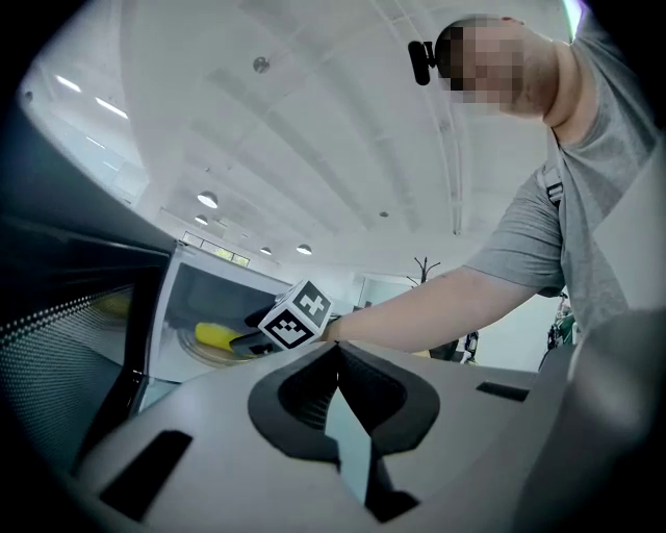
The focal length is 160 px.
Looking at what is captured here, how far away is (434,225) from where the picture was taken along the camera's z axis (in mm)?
3709

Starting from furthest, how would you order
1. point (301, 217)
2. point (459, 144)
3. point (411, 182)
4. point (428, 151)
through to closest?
point (301, 217) > point (411, 182) > point (428, 151) > point (459, 144)

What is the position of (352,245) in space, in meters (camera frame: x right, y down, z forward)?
(0.610, -0.687, 5.387)

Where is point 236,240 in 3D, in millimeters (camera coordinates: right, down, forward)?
(-3902, -957, 5649)

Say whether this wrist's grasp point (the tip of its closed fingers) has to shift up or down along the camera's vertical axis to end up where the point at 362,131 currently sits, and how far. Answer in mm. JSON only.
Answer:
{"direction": "up", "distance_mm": 2164}

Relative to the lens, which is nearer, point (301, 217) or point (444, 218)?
point (444, 218)

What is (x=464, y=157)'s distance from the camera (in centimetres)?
163.5

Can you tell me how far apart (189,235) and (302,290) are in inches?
312.06

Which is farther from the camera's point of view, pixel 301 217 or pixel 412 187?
pixel 301 217

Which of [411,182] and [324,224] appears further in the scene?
[324,224]

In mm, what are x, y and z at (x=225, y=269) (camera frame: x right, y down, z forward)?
(-178, 7, 227)

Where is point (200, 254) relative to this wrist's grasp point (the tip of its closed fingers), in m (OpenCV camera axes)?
(-0.216, -0.070, 0.091)

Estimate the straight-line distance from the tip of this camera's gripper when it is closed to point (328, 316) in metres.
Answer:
0.114

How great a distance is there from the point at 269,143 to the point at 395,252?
4.251 m

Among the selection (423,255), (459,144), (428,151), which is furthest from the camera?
(423,255)

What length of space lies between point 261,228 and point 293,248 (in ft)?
5.378

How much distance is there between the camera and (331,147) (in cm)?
262.8

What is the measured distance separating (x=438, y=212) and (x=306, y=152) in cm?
328.5

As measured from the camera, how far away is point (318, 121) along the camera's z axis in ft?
7.004

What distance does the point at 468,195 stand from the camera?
2249 mm

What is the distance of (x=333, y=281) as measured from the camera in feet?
18.534

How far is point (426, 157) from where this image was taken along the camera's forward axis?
212.3 cm

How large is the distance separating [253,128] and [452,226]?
489.2 cm

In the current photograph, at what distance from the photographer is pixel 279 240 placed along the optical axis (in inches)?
263.94

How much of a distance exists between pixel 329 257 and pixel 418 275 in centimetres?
314.5

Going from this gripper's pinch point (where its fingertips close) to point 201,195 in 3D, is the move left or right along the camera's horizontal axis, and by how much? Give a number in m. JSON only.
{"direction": "left", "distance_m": 2.796}

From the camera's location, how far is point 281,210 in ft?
16.635
